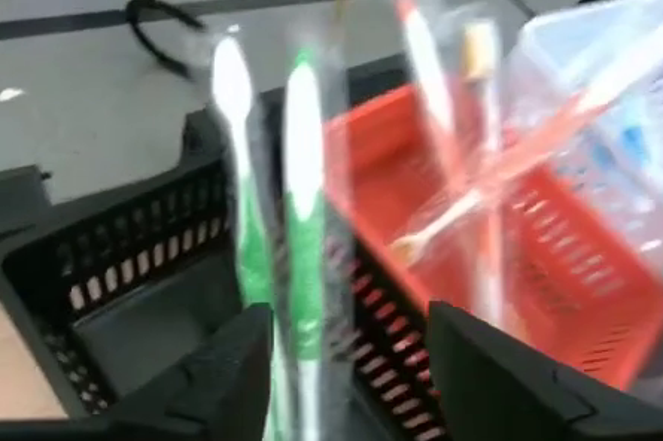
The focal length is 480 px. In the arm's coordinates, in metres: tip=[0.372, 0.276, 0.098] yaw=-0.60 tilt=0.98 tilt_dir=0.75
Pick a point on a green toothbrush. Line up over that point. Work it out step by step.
Green toothbrush: at (303, 309)
Going straight down, the gripper lands at: (248, 417)
Gap right in the image ≈ 0.007 m
Gap up in the image ≈ 0.027 m
Image right, in the arm's axes = (cos(yaw), sin(yaw)) = (cos(-0.60), sin(-0.60)) = (0.825, -0.565)
Image up, in the arm's axes = (-sin(yaw), cos(yaw)) = (0.565, 0.825)
Move = gap right * image right + gap up * image up = 0.007 * (0.825, -0.565) + 0.027 * (0.565, 0.825) = (0.021, 0.018) m
Target = tip + move = (0.372, 0.276) + (0.021, 0.018) = (0.393, 0.294) m
Length of the move = sqrt(0.021^2 + 0.018^2) = 0.028 m
Lined up before moving (within 0.02 m)? 0.028 >= 0.02, so no
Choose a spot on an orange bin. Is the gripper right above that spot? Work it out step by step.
Orange bin: at (590, 303)
Going straight down, the gripper lands at: (248, 417)
Gap right in the image ≈ 0.160 m
Gap up in the image ≈ 0.059 m
Image right, in the arm's axes = (cos(yaw), sin(yaw)) = (cos(-0.60), sin(-0.60)) = (0.825, -0.565)
Image up, in the arm's axes = (-sin(yaw), cos(yaw)) = (0.565, 0.825)
Move = gap right * image right + gap up * image up = 0.160 * (0.825, -0.565) + 0.059 * (0.565, 0.825) = (0.165, -0.042) m
Target = tip + move = (0.372, 0.276) + (0.165, -0.042) = (0.537, 0.234) m
Length of the move = sqrt(0.165^2 + (-0.042)^2) = 0.170 m
Lined up (within 0.02 m)? 0.170 >= 0.02, so no
